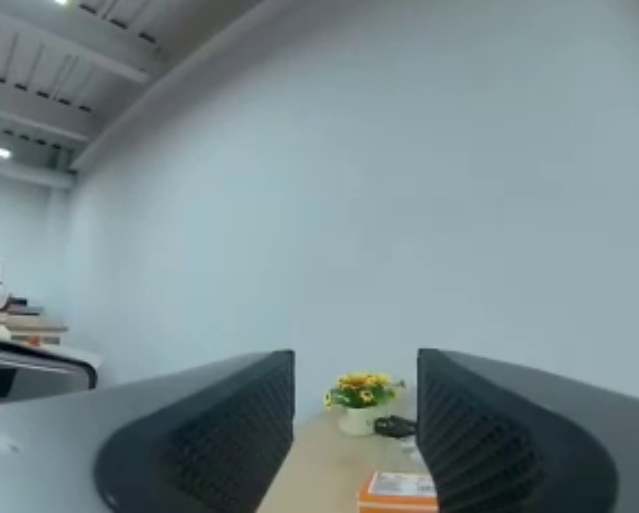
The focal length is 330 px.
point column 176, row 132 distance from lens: 1.994 m.
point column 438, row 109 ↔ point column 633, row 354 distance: 0.876 m.
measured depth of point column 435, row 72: 0.936 m.
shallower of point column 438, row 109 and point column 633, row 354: Point column 633, row 354.
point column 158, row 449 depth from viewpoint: 0.063 m.
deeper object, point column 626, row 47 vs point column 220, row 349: Point column 220, row 349.
